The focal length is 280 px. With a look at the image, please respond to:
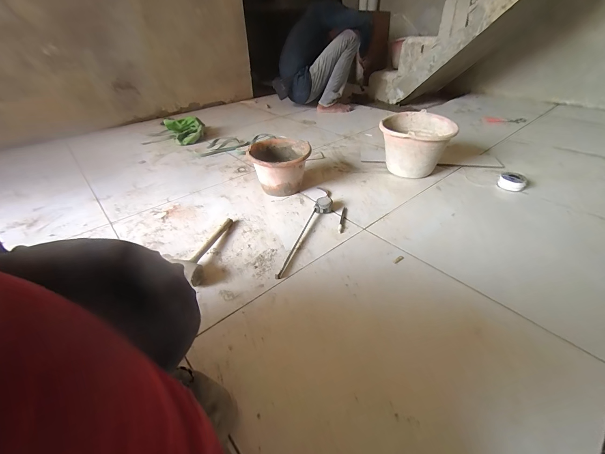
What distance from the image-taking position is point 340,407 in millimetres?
494

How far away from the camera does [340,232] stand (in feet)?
3.00

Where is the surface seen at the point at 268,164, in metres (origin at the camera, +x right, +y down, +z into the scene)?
(-0.121, -0.220, 0.999)

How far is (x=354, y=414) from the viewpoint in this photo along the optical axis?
483 millimetres

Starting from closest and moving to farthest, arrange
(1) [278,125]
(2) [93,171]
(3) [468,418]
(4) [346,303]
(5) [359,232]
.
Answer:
1. (3) [468,418]
2. (4) [346,303]
3. (5) [359,232]
4. (2) [93,171]
5. (1) [278,125]

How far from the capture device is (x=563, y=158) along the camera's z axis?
139.5 centimetres

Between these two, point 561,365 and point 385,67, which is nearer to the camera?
point 561,365

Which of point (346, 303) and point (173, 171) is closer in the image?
point (346, 303)

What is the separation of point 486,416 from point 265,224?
0.73 meters

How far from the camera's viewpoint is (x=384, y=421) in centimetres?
47.5

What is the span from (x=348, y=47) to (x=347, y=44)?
26 mm

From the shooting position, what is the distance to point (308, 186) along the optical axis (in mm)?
1199

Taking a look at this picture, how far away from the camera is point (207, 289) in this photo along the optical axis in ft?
2.38

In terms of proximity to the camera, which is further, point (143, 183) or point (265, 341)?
point (143, 183)

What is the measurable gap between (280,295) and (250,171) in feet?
2.62

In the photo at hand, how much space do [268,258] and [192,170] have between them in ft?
2.63

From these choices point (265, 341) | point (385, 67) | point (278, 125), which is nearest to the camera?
point (265, 341)

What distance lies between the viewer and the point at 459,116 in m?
2.06

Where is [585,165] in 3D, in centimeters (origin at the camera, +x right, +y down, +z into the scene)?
(132.3, -28.6, 132.9)

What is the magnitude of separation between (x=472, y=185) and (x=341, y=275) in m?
0.81

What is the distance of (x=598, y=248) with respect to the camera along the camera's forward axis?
2.714 feet

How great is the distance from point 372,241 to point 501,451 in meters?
0.54

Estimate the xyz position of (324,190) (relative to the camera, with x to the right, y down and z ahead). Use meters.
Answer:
(0.088, -0.148, 1.154)
